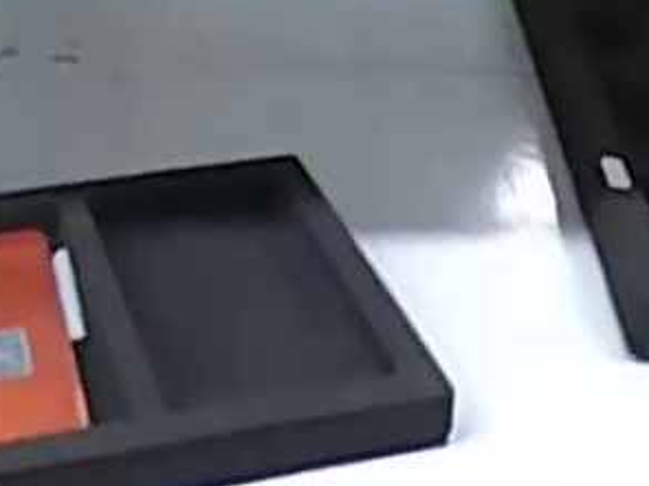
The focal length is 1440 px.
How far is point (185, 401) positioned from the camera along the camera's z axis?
23.73 inches

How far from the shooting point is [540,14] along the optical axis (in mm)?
961

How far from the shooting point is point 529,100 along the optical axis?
0.97 metres

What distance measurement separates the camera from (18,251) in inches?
27.68

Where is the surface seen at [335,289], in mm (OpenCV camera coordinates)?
(4, 21, 672)

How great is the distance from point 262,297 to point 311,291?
23 mm

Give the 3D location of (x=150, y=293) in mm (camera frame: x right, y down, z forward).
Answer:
(-83, 24, 678)

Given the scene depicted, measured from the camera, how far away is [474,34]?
0.96 m

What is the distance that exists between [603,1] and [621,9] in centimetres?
1.5

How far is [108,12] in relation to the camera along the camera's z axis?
0.94 metres

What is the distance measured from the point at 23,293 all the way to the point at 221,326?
10.0 centimetres

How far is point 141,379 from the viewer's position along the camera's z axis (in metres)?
0.61

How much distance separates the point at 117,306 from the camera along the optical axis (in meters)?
0.67

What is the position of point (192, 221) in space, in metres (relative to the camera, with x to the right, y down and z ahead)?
(-0.068, -0.011, 0.727)

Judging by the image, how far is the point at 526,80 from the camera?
3.192ft
